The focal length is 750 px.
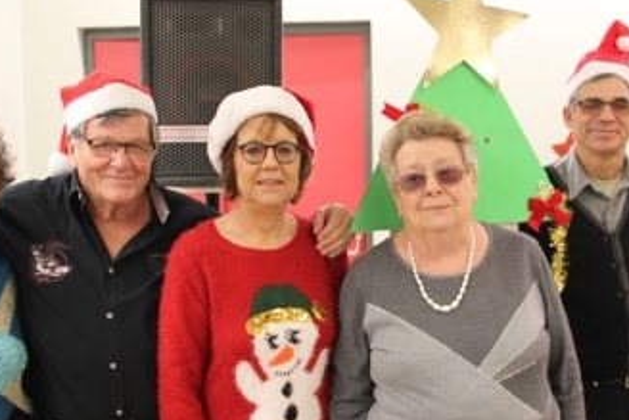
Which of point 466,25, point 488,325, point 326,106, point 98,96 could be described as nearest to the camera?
point 488,325

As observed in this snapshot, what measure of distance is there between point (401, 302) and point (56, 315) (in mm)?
677

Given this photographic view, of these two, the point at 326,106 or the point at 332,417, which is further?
the point at 326,106

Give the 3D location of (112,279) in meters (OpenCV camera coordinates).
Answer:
(-0.40, 0.14, 1.50)

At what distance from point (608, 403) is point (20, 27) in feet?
11.0

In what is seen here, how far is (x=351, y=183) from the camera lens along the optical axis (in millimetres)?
3780

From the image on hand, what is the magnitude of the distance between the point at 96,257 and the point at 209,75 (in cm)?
71

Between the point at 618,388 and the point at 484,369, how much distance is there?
0.61m

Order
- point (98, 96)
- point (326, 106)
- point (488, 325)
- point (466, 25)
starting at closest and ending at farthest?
point (488, 325), point (98, 96), point (466, 25), point (326, 106)

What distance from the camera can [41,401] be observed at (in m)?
1.50

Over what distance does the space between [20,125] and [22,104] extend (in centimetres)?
11

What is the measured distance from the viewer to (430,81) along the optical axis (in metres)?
1.80

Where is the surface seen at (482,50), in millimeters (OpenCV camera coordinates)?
(414, -391, 1839)

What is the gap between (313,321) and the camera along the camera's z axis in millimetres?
1390

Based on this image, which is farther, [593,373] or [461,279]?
[593,373]

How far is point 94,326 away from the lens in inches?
57.6

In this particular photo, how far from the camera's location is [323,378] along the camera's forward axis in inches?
55.1

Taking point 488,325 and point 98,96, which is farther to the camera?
point 98,96

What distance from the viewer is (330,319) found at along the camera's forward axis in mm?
1413

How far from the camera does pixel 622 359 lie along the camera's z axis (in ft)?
5.59

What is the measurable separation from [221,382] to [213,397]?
0.11ft

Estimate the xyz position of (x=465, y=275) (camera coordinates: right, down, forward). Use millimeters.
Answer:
(276, 120, 1349)

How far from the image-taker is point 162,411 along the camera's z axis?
4.48ft
